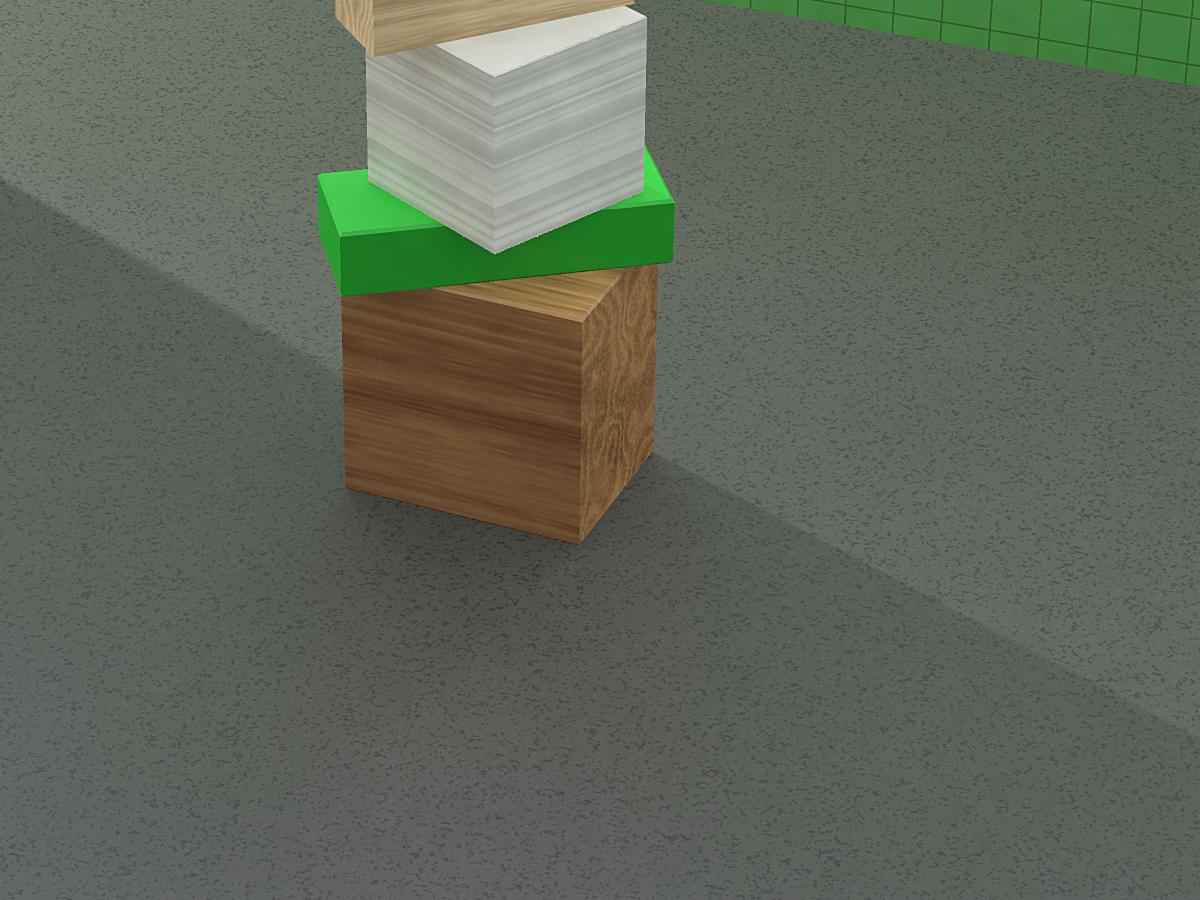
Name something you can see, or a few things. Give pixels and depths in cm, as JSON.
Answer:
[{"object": "cube", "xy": [513, 125], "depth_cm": 125.7}]

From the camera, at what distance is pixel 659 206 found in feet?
4.29

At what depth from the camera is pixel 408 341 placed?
1320 mm

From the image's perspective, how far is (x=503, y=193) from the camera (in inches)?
49.86

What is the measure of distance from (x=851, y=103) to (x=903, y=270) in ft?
0.42

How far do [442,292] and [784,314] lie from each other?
0.19 m

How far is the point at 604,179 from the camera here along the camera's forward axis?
1295 millimetres

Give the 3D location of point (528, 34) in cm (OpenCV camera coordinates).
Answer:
(-2.2, -12.6, 126.6)

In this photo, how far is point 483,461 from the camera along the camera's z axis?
4.370 feet

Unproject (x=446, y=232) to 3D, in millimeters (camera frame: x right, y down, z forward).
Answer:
(-48, -68, 1294)

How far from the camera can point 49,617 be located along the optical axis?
1296mm

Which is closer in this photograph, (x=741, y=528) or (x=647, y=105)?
(x=741, y=528)

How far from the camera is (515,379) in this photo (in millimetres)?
1310

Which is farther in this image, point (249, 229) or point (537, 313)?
point (249, 229)

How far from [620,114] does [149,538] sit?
20.6 centimetres

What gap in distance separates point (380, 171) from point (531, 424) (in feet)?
0.30

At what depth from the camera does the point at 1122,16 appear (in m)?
1.89

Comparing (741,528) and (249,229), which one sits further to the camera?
(249,229)
